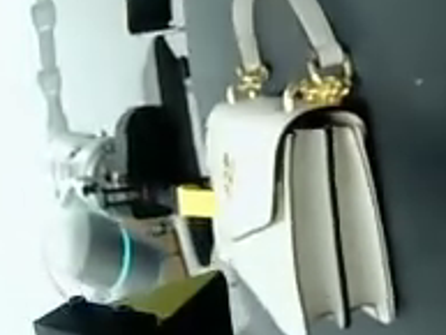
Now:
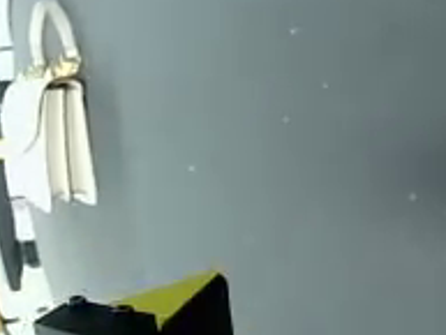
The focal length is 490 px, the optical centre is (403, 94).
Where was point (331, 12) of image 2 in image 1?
out of view
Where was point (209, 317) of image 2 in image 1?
on the gripper
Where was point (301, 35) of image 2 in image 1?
out of view
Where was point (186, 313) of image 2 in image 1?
on the gripper
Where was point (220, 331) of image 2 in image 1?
on the gripper
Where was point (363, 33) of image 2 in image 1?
out of view
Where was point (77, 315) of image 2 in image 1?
on the gripper
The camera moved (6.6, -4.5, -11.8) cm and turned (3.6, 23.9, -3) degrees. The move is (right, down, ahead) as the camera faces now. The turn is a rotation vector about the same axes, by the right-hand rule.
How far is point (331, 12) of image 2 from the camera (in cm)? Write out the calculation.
Match in image 1: out of view, so can't triangulate
Estimated depth ≈ 23.6 cm
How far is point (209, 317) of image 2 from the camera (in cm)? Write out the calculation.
Match in image 1: it moves with the camera, so can't triangulate
Estimated depth ≈ 10.1 cm
